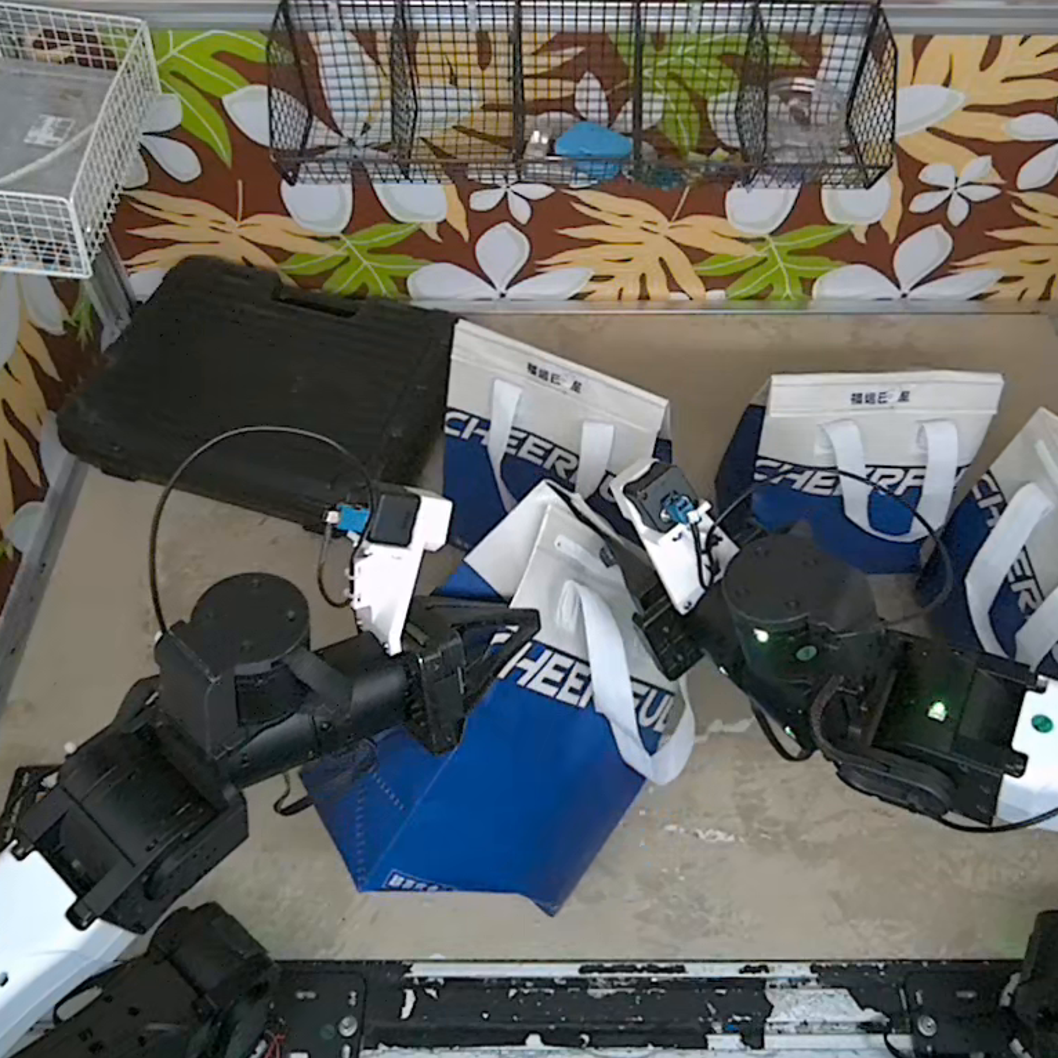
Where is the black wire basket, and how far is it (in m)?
(525, 72), 0.992 m
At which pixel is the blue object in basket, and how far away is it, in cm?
(594, 148), 96.4 cm
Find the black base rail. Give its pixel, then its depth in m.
(540, 1021), 0.764 m
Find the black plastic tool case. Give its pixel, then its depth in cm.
(231, 388), 105.2 cm
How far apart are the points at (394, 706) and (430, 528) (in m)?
0.101
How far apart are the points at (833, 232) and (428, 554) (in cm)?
79.1
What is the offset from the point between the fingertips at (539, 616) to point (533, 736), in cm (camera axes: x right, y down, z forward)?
-0.4, 8.2, 1.8
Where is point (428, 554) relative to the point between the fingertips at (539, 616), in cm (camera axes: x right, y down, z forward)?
-6.2, -4.8, -6.0
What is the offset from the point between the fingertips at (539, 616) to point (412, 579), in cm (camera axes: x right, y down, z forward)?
-7.1, -3.5, -6.7
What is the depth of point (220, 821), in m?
0.498
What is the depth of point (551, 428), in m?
0.848
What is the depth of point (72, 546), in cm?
103.9
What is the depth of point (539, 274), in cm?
124.6
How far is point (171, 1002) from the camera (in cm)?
63.1
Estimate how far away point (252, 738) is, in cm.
50.8
